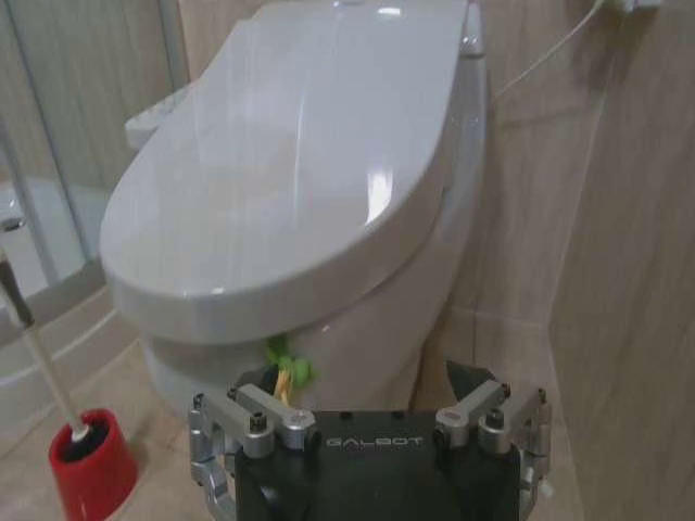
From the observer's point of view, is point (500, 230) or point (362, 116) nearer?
point (362, 116)

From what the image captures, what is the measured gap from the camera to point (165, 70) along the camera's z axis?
1.005 meters

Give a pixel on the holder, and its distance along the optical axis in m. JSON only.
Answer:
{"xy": [92, 478], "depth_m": 0.582}

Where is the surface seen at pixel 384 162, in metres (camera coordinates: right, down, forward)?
(0.034, -0.082, 0.366)

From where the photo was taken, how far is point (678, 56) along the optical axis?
50.9 centimetres

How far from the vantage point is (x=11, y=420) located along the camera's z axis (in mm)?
719

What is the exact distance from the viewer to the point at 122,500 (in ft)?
2.007

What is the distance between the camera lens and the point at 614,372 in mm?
559

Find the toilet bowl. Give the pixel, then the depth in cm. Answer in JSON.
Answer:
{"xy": [359, 347], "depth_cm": 33.5}

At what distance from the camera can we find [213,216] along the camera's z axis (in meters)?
0.337

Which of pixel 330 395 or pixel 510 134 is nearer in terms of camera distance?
pixel 330 395

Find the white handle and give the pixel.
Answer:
(32, 343)

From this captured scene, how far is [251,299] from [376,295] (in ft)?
0.389

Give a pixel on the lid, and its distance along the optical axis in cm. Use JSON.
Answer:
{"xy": [293, 164], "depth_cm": 38.5}

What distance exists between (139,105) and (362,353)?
3.128 feet

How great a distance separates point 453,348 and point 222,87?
695 millimetres

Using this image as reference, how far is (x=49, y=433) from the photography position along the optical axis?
69.7 cm

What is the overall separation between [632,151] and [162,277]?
2.366ft

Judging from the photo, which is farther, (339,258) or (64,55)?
(64,55)

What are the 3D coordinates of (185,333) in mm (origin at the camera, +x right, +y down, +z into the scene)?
(-131, 39, 276)

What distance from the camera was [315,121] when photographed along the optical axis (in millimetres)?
432
